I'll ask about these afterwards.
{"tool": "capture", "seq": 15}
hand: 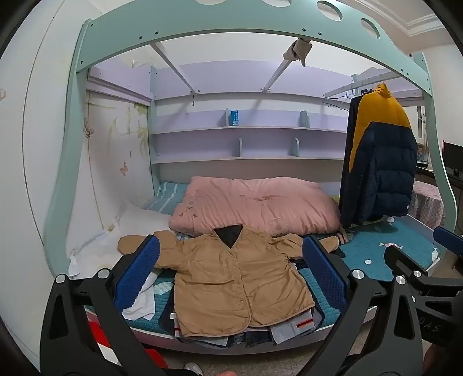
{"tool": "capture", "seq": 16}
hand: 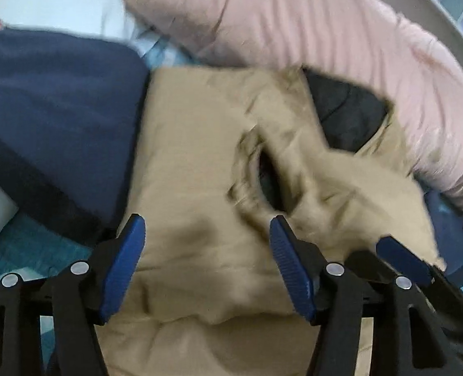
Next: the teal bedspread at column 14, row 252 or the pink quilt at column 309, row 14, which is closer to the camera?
The teal bedspread is the nearer one.
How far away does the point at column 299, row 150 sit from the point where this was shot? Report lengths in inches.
8.7 inches or so.
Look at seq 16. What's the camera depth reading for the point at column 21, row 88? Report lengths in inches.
5.3 inches or so.
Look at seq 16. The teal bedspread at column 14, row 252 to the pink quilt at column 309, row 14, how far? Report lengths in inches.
Roughly 16.7 inches.
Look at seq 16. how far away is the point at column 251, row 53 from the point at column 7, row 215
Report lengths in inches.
approx 13.3 inches
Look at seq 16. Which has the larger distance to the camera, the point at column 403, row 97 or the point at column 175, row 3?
The point at column 403, row 97 sits farther back.
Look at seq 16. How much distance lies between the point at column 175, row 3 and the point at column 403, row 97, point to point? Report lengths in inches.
Straight line: 13.9 inches.
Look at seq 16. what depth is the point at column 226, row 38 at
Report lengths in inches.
Close to 11.3 inches.
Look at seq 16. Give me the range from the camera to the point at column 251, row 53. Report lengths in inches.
The depth is 11.7 inches.
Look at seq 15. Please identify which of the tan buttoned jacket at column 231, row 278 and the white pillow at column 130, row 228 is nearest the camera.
Closer: the tan buttoned jacket
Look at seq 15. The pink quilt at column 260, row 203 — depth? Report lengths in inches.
Depth: 38.1 inches.
